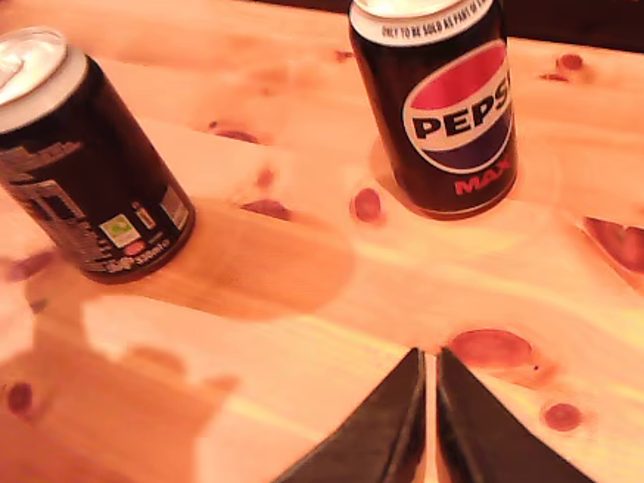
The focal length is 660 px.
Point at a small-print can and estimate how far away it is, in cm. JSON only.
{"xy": [62, 150], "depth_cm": 27.9}
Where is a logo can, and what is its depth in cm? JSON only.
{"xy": [431, 80], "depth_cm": 26.3}
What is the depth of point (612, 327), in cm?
27.6
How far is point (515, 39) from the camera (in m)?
0.412
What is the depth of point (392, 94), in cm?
27.3
